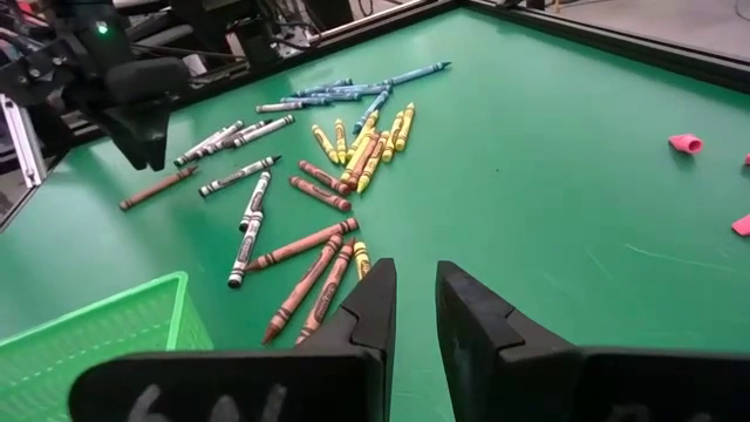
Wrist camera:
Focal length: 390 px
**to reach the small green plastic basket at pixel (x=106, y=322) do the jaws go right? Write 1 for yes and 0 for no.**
0

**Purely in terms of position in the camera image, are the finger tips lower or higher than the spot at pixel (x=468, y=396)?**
higher

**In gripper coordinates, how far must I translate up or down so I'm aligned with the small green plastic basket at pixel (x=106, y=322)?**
down by 2.9 inches

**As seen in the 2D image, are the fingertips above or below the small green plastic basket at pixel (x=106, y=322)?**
above

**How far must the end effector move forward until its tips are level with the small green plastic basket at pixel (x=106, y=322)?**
3.2 inches

